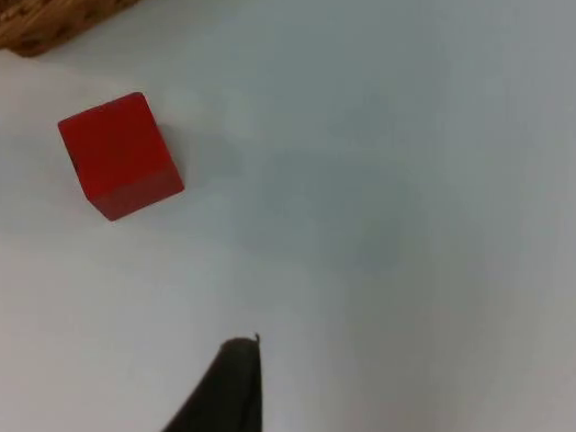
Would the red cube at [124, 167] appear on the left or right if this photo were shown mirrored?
Right.

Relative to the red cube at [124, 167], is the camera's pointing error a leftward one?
No.

